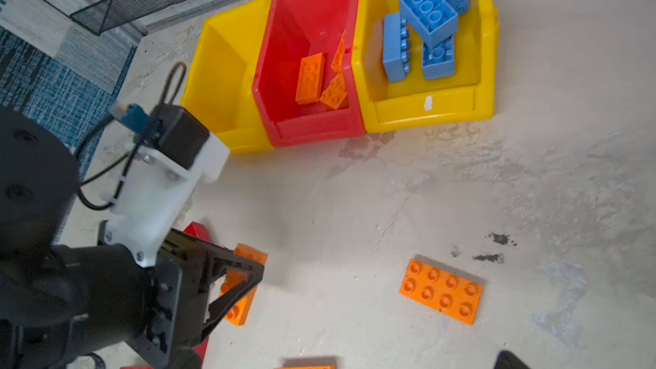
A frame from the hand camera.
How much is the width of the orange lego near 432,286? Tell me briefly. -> The orange lego near 432,286 measures 3.1 cm across.
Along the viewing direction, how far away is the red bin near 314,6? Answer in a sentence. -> The image puts the red bin near 314,6 at a depth of 37.6 cm.
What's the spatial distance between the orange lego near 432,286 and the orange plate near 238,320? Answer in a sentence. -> The orange lego near 432,286 and the orange plate near 238,320 sit about 21.1 cm from each other.
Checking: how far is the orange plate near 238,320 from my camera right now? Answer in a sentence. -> The orange plate near 238,320 is at a depth of 32.7 cm.
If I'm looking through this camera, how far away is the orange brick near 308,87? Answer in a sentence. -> The orange brick near 308,87 has a depth from the camera of 38.8 cm.
